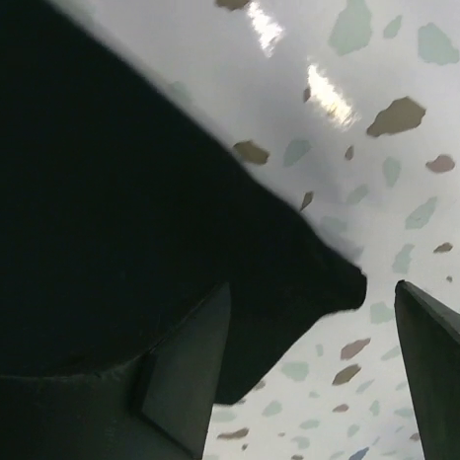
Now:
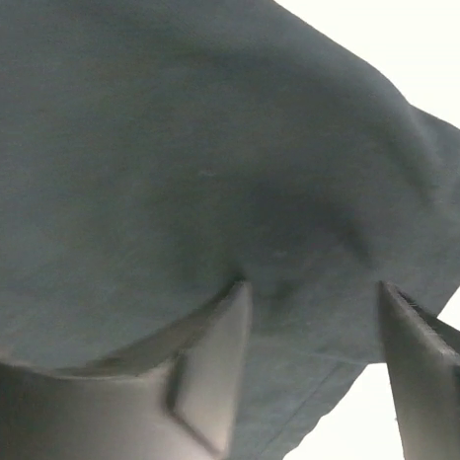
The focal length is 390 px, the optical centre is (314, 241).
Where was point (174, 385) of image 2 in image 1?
on the gripper
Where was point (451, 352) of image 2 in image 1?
on the gripper
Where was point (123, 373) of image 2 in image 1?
on the gripper
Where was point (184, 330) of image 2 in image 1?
on the gripper
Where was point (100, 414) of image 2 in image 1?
on the gripper
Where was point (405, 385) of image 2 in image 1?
on the gripper
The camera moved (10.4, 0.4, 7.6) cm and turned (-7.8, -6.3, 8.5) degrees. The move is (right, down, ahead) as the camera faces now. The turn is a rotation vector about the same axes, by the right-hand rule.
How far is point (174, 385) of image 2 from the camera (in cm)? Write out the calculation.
Match in image 1: it moves with the camera, so can't triangulate
Depth: about 6.8 cm
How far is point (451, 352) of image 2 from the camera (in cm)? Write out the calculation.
Match in image 1: it moves with the camera, so can't triangulate
Depth: about 7.8 cm
